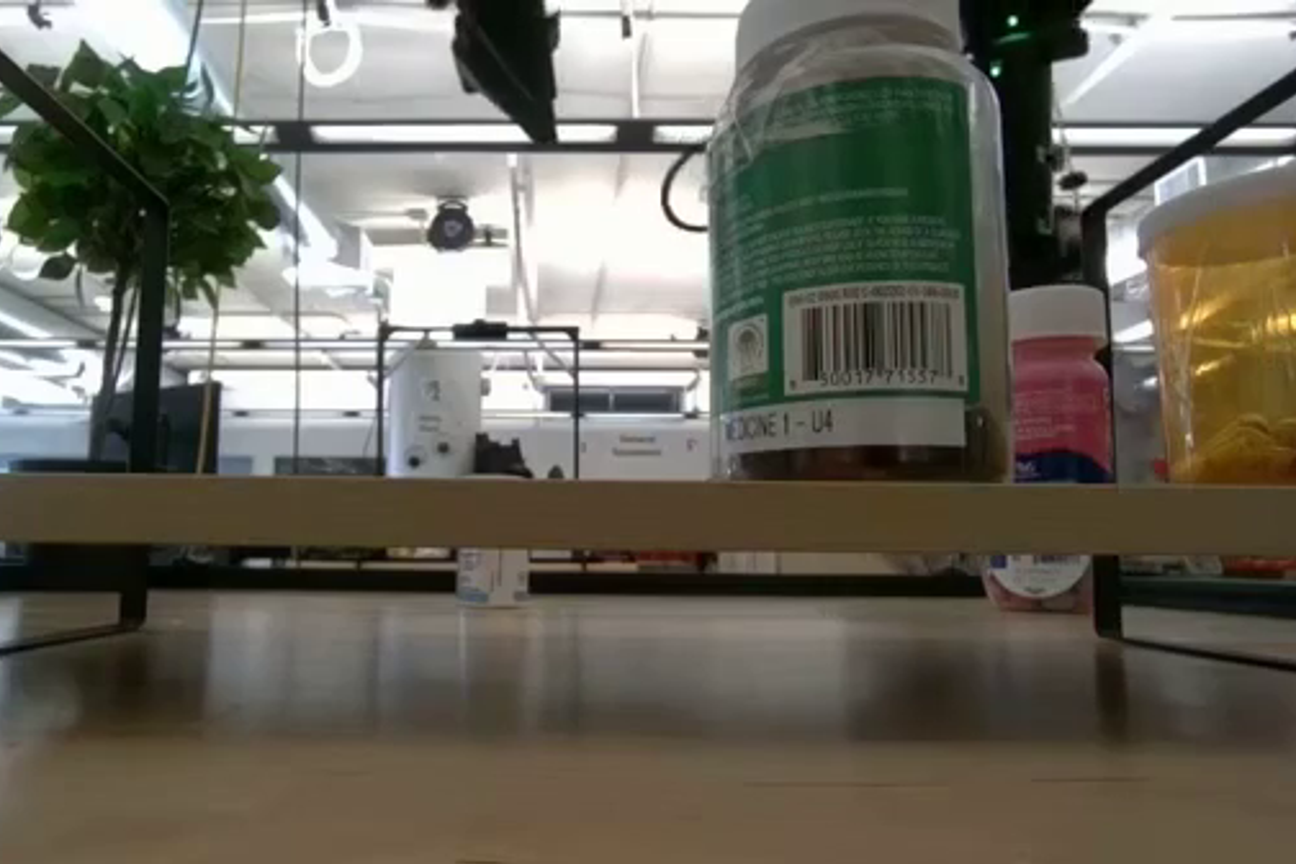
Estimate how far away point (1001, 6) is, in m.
0.506
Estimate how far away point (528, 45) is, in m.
0.380
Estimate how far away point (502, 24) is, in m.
0.378
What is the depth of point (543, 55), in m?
0.381
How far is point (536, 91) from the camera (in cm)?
38.4
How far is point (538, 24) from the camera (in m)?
0.378
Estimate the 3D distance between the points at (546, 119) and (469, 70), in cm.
5.6
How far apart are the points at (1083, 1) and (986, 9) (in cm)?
6.7
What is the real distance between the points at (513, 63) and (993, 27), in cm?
34.0
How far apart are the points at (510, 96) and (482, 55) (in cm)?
3.0
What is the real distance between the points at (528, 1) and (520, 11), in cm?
0.6
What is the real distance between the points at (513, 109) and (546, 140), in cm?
2.5
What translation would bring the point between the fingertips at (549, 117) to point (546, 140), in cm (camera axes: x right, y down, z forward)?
-0.1, 0.3, 2.1
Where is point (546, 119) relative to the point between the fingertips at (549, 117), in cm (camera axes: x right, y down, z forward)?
-0.1, -0.8, 2.2
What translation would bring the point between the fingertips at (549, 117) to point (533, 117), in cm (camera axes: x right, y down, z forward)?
-0.8, -0.9, 2.3
